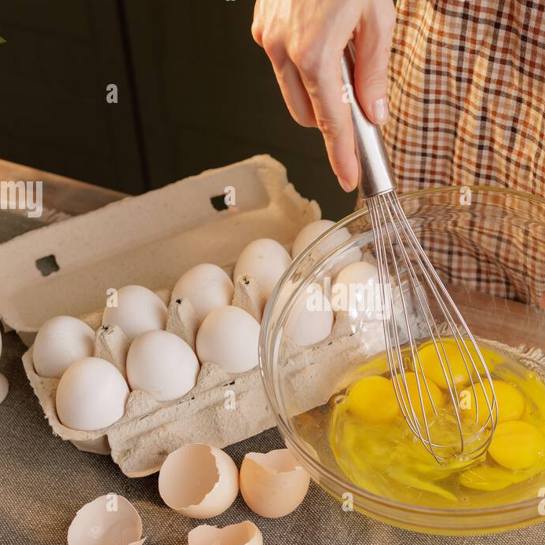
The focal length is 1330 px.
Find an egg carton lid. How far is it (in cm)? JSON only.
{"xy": [141, 241], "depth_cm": 93.8}
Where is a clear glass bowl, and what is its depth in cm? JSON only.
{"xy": [494, 309], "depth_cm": 81.8}
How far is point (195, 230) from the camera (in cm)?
94.3
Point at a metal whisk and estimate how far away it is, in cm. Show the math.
Position in the image: (418, 310)
Opposite edges: (345, 53), (464, 454)
Size in pixels = sqrt((464 - 345)^2 + (454 - 53)^2) = 418 px
True size ≈ 24.1 cm
Depth = focal length * true size / size in pixels = 1330 * 24.1 / 418 = 76.7 cm
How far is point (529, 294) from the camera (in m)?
0.80
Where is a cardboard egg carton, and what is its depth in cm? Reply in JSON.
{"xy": [157, 266], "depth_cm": 91.9}
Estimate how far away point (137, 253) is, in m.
0.93
